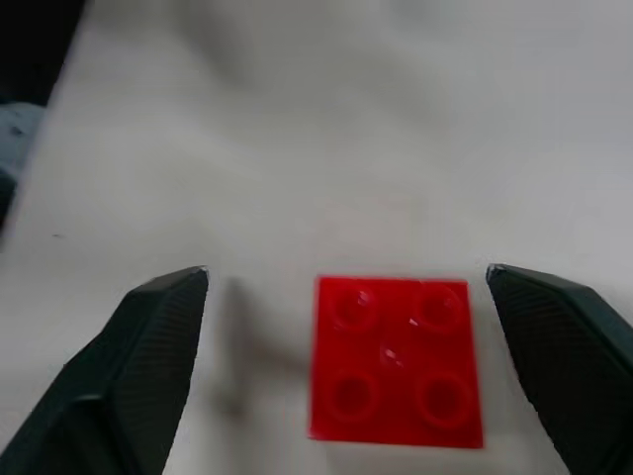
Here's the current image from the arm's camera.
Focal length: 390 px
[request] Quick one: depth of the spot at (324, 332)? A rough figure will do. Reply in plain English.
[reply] The spot at (324, 332) has a depth from the camera of 9 centimeters.
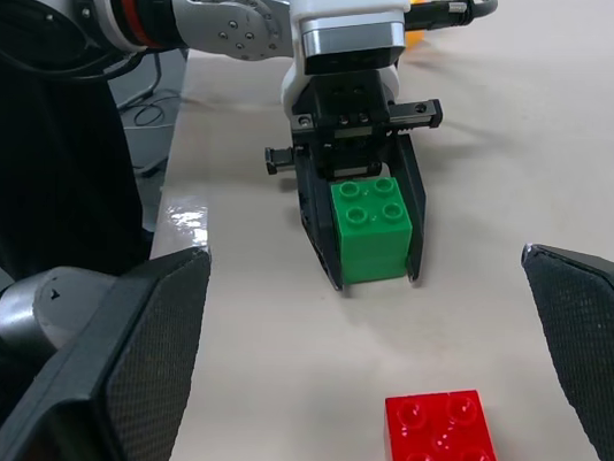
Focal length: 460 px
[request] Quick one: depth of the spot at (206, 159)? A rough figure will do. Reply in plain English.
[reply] The spot at (206, 159) has a depth from the camera of 29 centimeters.
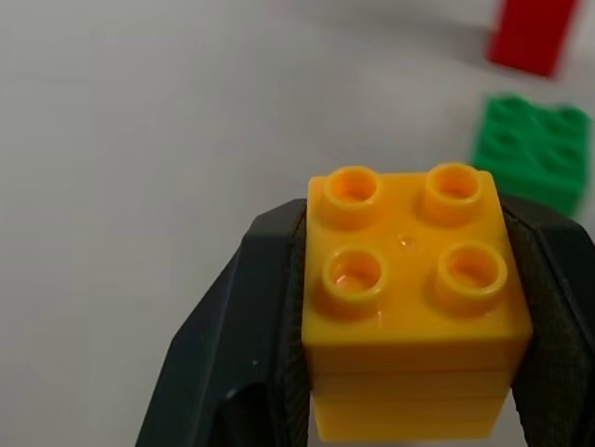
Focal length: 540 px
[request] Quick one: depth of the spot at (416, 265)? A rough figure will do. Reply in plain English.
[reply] The spot at (416, 265) has a depth from the camera of 8 centimeters.
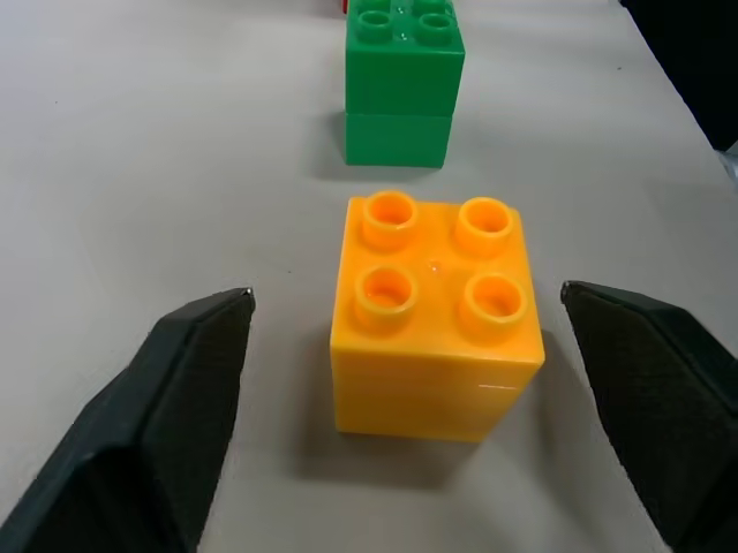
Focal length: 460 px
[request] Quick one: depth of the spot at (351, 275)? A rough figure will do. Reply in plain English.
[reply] The spot at (351, 275) has a depth from the camera of 8 centimeters.
